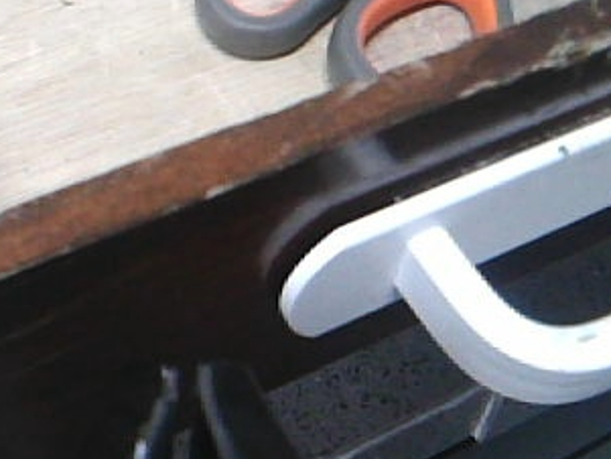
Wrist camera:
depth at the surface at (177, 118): 23.7 cm
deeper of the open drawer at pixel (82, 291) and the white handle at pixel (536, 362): the white handle
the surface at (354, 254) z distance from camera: 15.5 cm
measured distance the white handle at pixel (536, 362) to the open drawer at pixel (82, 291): 6.7 cm
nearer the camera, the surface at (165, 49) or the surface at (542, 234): the surface at (542, 234)
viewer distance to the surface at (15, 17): 24.7 cm
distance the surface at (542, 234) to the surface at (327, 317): 4.4 cm
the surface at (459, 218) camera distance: 16.3 cm
